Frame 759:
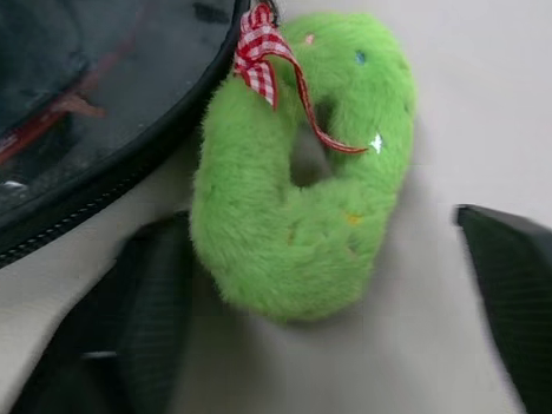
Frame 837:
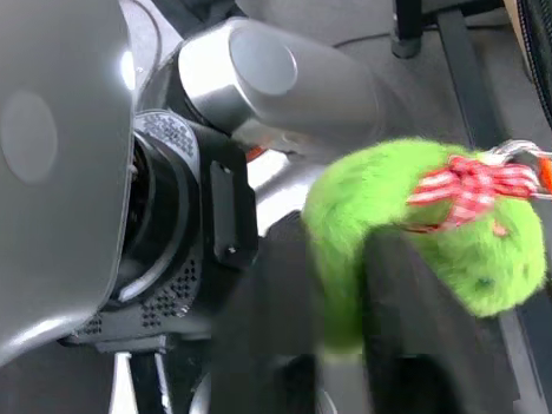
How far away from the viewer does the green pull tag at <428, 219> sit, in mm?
97mm
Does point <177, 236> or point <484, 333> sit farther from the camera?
Point <177, 236>
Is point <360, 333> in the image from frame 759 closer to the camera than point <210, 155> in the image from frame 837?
Yep
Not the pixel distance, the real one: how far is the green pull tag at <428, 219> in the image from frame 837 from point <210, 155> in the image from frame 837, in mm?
154mm
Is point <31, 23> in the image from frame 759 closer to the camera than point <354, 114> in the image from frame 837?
Yep
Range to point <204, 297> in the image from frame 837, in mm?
208mm
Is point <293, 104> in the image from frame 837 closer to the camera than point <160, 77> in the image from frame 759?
Nope
